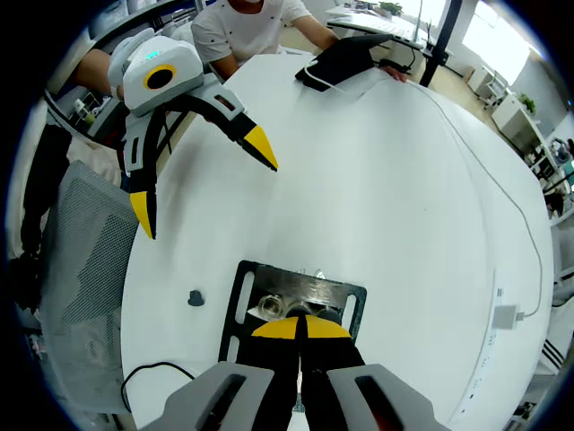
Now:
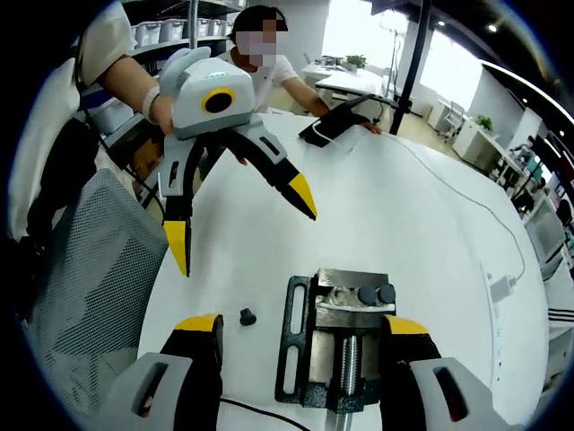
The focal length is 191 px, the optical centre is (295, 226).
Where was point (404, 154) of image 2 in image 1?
[430, 110]
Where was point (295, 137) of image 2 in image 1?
[292, 79]
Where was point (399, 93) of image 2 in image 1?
[433, 42]
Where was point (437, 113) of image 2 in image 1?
[478, 77]
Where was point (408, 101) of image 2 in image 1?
[443, 53]
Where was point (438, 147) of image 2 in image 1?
[475, 112]
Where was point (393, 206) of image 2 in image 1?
[401, 177]
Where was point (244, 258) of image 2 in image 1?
[200, 231]
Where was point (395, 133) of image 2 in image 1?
[425, 84]
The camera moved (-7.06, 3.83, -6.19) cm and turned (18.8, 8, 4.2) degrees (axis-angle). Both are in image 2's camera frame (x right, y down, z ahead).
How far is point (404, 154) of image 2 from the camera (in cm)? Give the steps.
In image 1: (430, 110)
Lens distortion: too large to triangulate
Estimated depth ≈ 44.3 cm
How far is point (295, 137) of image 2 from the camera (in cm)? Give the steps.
In image 1: (292, 79)
Lens distortion: too large to triangulate
Estimated depth ≈ 43.0 cm
